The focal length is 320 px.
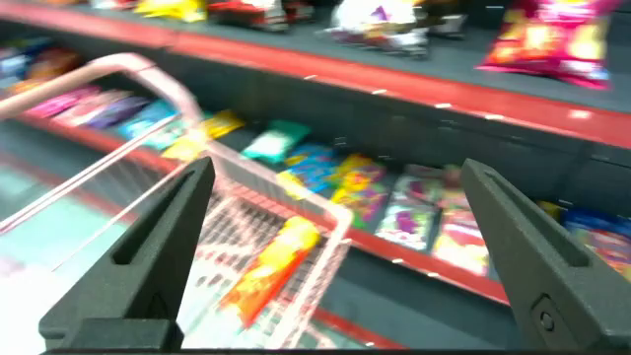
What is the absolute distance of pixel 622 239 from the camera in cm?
70.8

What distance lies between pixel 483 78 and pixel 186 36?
58.8 cm

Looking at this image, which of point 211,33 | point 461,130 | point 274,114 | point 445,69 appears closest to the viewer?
point 445,69

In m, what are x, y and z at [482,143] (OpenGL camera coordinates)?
(0.443, 0.099, -0.846)

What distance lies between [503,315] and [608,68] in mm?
847

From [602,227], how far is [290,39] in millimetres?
841

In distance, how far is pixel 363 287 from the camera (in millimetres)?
1086

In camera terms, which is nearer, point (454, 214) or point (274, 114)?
point (454, 214)

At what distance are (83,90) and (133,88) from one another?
0.24 metres

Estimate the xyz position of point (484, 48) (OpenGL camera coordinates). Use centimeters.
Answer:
(28.7, 22.6, -54.1)

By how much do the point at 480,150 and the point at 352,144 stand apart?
0.37 m

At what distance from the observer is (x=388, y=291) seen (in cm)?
108.1

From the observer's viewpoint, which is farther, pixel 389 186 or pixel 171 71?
pixel 171 71

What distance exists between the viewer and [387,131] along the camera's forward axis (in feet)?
3.13

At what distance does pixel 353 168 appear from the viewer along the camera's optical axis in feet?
3.03

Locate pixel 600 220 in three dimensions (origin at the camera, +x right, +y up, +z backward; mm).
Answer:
(688, -98, -764)

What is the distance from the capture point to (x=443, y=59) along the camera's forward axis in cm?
52.0

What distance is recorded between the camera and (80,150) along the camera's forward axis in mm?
1688

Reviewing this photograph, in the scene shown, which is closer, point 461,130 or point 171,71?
point 461,130

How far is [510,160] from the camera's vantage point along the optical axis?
2.761ft

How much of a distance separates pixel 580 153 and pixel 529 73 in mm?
414

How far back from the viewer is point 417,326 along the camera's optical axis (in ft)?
3.31

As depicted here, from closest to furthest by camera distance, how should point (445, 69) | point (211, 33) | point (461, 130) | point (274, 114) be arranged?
point (445, 69) < point (211, 33) < point (461, 130) < point (274, 114)
